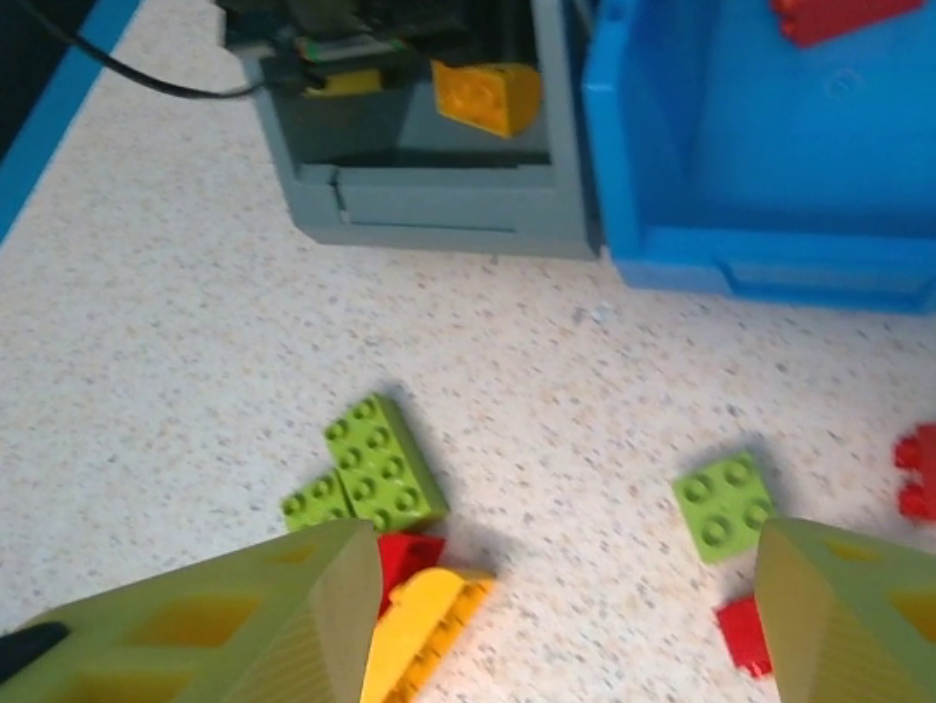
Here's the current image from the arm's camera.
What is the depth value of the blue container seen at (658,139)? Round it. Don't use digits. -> Ten inches.
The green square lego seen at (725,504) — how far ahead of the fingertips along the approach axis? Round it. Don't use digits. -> Five inches.
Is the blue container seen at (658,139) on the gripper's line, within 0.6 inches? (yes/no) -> No.
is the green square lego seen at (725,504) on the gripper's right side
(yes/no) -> Yes.
